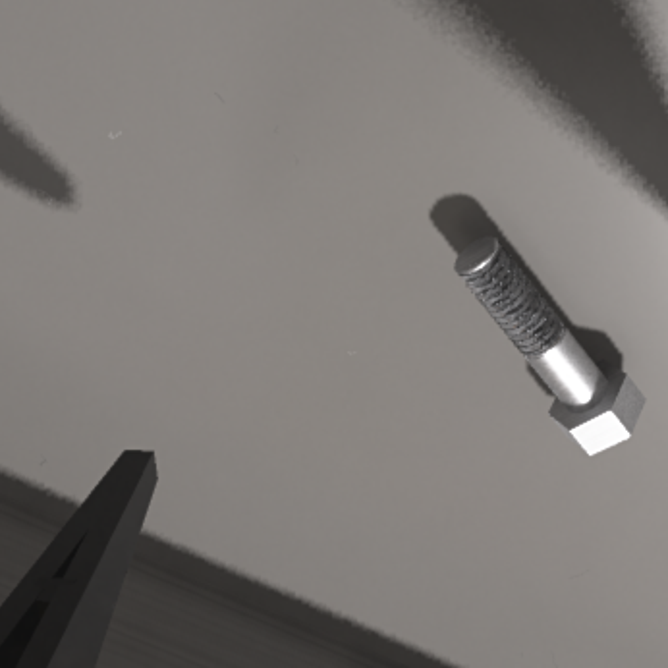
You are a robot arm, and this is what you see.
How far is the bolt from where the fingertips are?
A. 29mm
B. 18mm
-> A. 29mm
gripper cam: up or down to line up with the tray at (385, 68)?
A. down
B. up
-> B. up
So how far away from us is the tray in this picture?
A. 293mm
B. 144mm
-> B. 144mm
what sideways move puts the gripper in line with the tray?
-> 17mm to the left
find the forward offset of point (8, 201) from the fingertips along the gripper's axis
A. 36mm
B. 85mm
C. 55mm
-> A. 36mm
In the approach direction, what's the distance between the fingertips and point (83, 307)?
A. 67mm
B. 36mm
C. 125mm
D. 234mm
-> B. 36mm
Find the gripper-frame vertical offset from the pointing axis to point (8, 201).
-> 20mm up
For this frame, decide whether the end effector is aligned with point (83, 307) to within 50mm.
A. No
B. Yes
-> A. No
